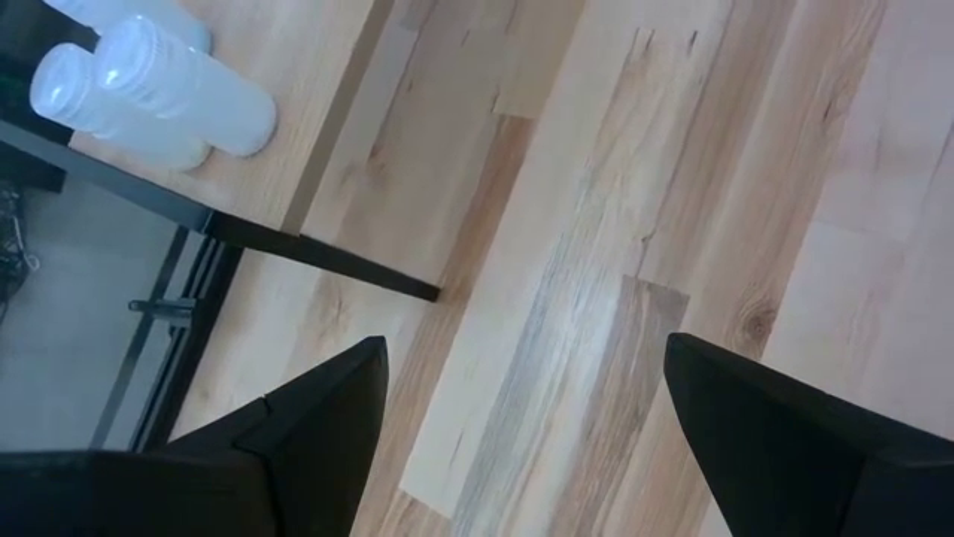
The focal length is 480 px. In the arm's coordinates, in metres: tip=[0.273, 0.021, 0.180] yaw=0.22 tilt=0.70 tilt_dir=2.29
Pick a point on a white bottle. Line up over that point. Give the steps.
White bottle: pixel (70, 102)
Going straight down, the gripper lands at: (622, 382)
Offset right in the picture: about -0.183 m
Offset up in the picture: about 0.104 m
Picture right, in the arm's axes = (cos(yaw), sin(yaw)) = (cos(0.22), sin(0.22)) = (0.976, 0.218)
Picture up, in the arm's axes = (-sin(yaw), cos(yaw)) = (-0.218, 0.976)
Move = offset right * picture right + offset up * picture up = -0.183 * (0.976, 0.218) + 0.104 * (-0.218, 0.976) = (-0.201, 0.062) m
Target = tip + move = (0.273, 0.021) + (-0.201, 0.062) = (0.072, 0.083) m
Length of the move = sqrt((-0.201)^2 + 0.062^2) = 0.210 m
Lined up before moving (within 0.02 m)? 0.210 >= 0.02, so no
